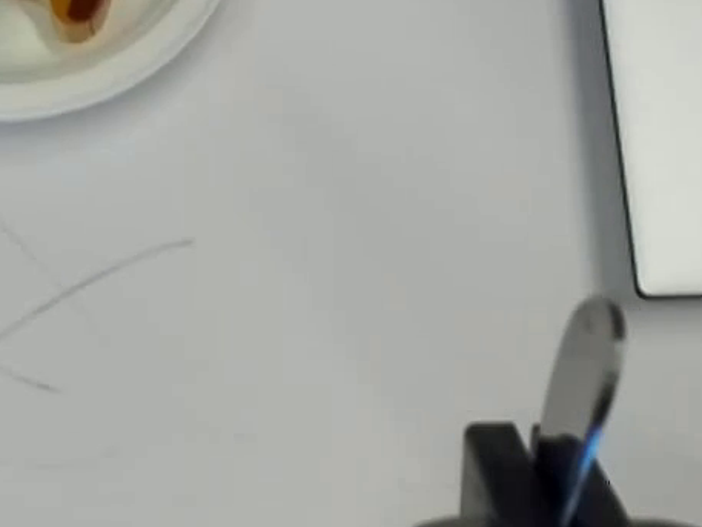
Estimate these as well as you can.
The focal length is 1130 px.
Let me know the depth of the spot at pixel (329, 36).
37.0 cm
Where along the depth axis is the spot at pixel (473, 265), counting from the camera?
36.0 cm
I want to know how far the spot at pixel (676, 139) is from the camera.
37.2 cm
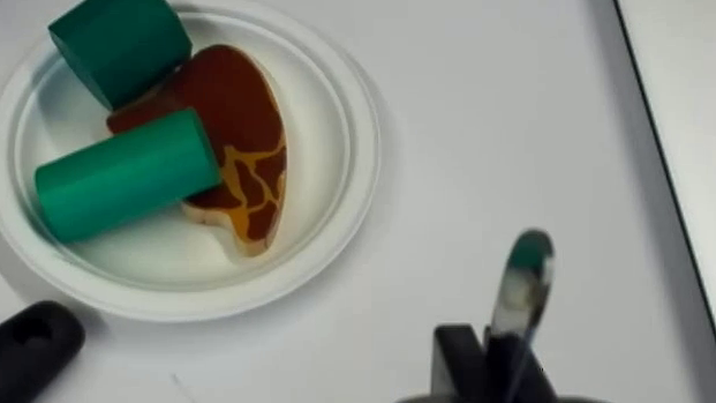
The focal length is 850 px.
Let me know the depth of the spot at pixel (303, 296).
31.9 cm
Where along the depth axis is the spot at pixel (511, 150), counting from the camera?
36.2 cm
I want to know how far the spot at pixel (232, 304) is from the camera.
30.0 cm
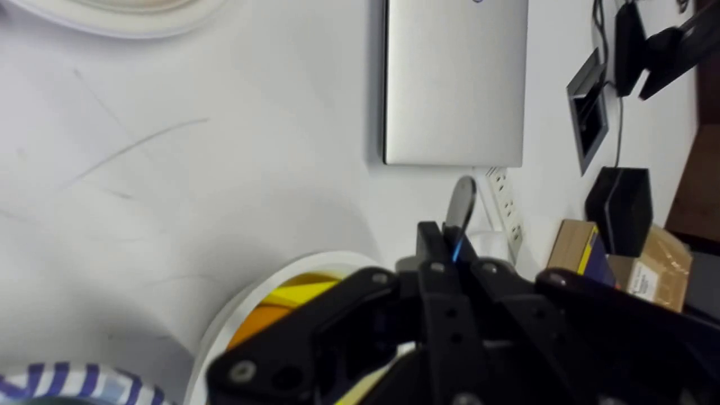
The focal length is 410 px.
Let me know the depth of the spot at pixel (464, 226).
15.6 cm
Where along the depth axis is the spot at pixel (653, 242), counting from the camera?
83.6 cm
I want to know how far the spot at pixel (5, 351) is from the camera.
18.2 cm
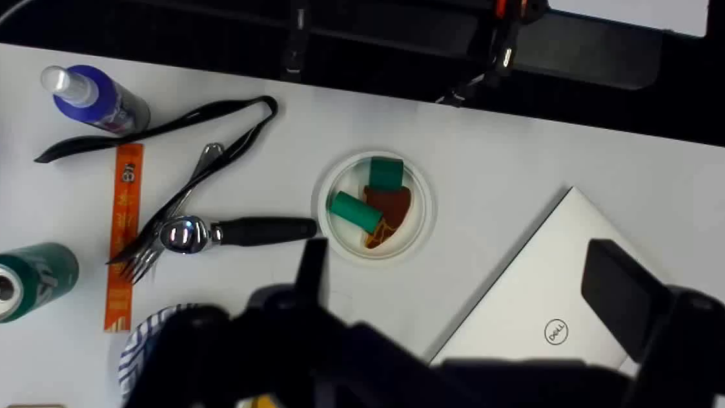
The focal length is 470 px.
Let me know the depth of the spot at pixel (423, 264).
63.9 cm
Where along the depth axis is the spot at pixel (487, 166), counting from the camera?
65.1 cm
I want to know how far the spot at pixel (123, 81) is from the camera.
56.1 cm
